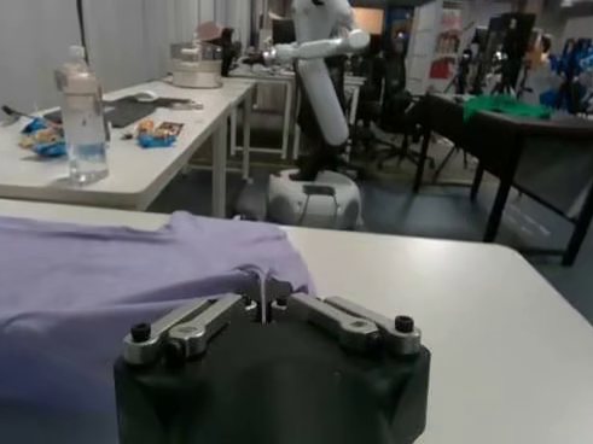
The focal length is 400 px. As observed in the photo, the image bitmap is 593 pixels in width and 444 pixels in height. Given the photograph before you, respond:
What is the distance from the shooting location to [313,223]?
2300mm

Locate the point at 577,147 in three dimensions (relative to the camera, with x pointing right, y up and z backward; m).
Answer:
(1.472, 0.388, -2.175)

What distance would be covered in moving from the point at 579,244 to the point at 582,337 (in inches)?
84.28

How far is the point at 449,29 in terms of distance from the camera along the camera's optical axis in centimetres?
468.7

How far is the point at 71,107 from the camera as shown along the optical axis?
2.212 ft

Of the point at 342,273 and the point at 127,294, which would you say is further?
the point at 342,273

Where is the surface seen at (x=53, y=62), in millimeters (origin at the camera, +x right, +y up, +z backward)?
(-1542, 1015, -2450)

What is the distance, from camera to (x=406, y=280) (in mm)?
509

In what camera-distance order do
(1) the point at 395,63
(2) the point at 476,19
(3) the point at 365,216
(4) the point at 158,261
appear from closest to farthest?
(4) the point at 158,261, (3) the point at 365,216, (1) the point at 395,63, (2) the point at 476,19

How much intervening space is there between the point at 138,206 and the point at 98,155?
0.130 metres

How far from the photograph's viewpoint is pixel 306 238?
0.588 metres

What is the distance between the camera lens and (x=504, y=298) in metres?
0.493

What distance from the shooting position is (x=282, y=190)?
91.46 inches

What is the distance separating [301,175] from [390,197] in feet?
2.999

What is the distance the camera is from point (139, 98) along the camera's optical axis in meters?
1.603

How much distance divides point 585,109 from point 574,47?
33.29 inches

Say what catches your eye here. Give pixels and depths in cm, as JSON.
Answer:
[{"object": "shirt", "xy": [64, 272], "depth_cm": 45.5}]

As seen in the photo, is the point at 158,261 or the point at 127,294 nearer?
the point at 127,294
